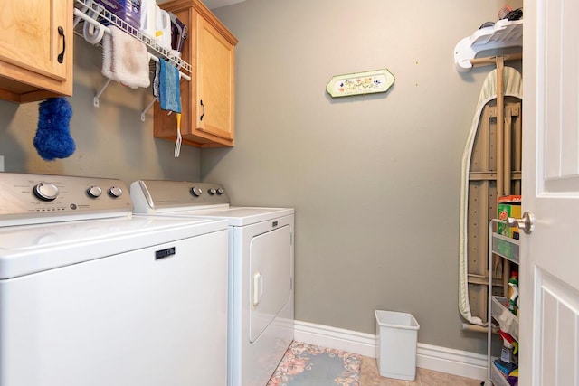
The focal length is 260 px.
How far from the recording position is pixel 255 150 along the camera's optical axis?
2.08 metres

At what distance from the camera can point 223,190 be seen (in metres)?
2.09

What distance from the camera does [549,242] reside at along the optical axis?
693 mm

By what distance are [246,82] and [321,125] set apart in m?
0.73

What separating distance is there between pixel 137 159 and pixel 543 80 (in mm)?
1937

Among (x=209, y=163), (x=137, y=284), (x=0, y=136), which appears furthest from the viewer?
(x=209, y=163)

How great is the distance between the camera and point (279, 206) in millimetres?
2012

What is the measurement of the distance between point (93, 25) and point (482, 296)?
2.48 meters

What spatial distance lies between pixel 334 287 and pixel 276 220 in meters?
0.71

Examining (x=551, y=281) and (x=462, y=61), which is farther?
(x=462, y=61)

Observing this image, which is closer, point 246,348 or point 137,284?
point 137,284

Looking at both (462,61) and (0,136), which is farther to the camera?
(462,61)

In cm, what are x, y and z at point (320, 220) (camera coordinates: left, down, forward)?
(-23, 20, 191)

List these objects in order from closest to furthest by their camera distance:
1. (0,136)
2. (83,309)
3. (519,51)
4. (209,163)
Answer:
(83,309), (0,136), (519,51), (209,163)

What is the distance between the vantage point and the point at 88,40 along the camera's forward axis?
1200mm

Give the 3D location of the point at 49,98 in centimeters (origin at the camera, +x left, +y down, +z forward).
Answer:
(98, -39, 107)

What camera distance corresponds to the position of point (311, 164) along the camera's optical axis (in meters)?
1.93

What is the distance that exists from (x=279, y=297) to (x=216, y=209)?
2.44 feet

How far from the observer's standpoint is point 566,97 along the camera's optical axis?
25.7 inches

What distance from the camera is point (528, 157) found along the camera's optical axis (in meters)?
0.84

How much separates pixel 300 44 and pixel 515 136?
1.52 meters

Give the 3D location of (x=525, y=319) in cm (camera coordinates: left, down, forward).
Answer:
(-75, 40, 83)

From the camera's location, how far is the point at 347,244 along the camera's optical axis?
6.05 feet
